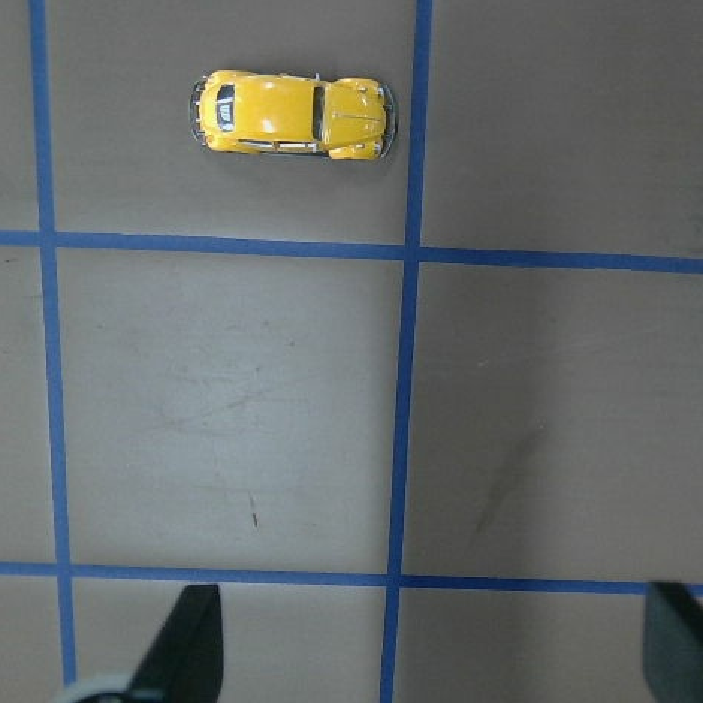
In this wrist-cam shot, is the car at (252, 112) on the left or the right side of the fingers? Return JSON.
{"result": "left"}

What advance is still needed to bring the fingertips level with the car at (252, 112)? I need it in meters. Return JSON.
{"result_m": 0.265}

